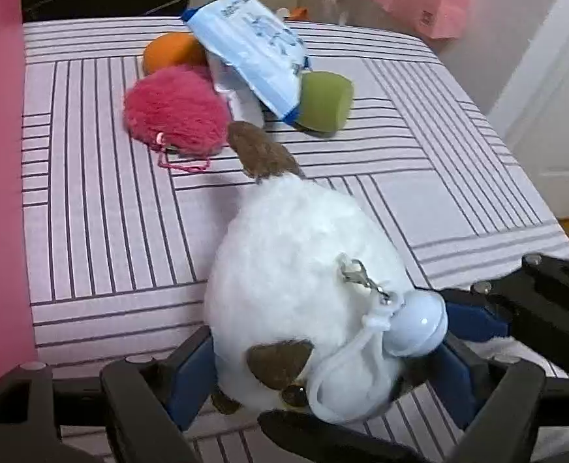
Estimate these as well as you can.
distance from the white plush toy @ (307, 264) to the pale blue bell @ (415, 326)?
1.4 in

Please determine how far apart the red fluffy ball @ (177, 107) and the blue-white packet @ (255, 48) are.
2.2 in

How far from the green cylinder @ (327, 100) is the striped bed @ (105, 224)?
6.1 in

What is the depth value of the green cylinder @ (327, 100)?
11.8 in

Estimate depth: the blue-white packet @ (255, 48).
10.5 in

